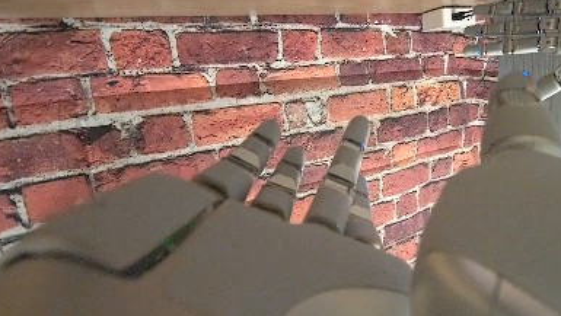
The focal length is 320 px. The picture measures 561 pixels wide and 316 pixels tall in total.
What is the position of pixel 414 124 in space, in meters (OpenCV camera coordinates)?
(0.380, -0.087, 0.854)

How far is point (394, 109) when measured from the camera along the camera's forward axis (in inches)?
32.23

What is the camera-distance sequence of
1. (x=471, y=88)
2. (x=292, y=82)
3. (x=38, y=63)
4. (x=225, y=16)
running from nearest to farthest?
(x=38, y=63) → (x=225, y=16) → (x=292, y=82) → (x=471, y=88)

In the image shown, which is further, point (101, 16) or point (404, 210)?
point (404, 210)

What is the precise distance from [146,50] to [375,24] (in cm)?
50.7

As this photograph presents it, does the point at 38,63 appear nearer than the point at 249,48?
Yes

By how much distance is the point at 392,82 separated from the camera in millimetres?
811

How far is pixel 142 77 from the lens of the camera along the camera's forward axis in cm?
60.4

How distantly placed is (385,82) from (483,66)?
1.406ft

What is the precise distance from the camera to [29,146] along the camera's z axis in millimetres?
571

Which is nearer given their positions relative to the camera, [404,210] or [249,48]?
[249,48]

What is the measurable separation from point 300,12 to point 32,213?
1.802 ft

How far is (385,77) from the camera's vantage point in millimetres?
801

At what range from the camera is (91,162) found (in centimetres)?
59.9

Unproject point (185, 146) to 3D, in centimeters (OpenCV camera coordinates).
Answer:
(-16.4, -2.1, 63.9)

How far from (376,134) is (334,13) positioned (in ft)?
0.95

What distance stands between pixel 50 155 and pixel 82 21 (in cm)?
19.7

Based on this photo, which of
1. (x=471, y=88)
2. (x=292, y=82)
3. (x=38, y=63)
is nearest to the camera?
(x=38, y=63)

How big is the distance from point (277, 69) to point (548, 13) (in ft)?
1.57

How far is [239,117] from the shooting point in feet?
2.19

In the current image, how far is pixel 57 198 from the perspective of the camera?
1.947ft

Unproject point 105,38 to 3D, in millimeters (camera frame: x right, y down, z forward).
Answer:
(-267, -176, 574)

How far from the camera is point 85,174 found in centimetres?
59.9
